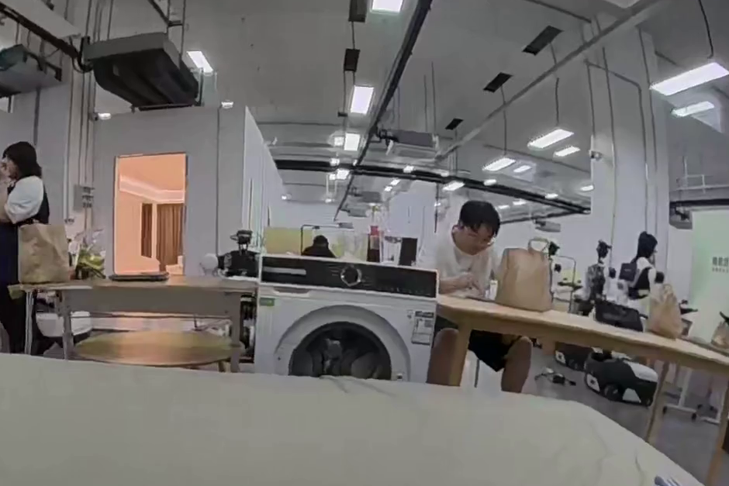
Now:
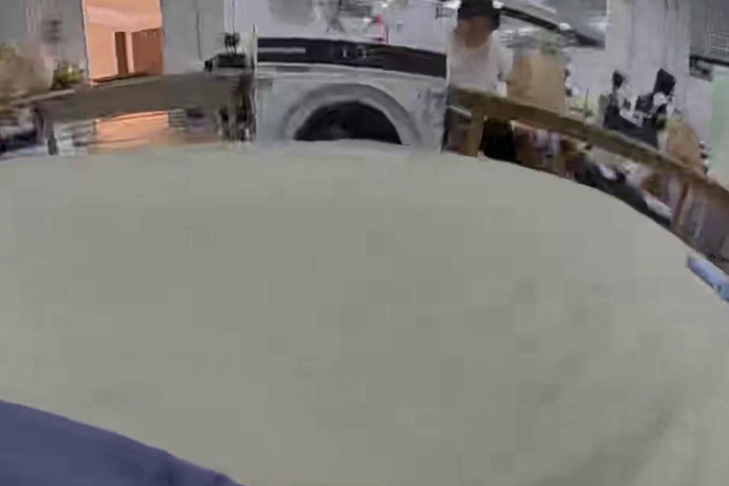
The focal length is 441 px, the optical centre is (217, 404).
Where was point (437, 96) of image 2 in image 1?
[426, 315]
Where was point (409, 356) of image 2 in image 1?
out of view
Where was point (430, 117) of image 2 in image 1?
[418, 336]
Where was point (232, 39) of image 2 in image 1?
[245, 235]
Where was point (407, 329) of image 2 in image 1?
out of view
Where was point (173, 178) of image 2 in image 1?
[165, 440]
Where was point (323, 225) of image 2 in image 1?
out of view
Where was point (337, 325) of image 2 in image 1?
out of view
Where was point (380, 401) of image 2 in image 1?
out of view
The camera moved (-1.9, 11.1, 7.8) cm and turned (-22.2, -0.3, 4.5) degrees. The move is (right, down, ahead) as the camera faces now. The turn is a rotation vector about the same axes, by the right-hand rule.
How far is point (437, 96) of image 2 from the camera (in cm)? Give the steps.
Match in image 1: (426, 315)
Lens distortion: too large to triangulate
Depth ≈ 99.1 cm
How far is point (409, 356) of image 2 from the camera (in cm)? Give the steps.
Match in image 1: out of view, so can't triangulate
Depth ≈ 20.4 cm
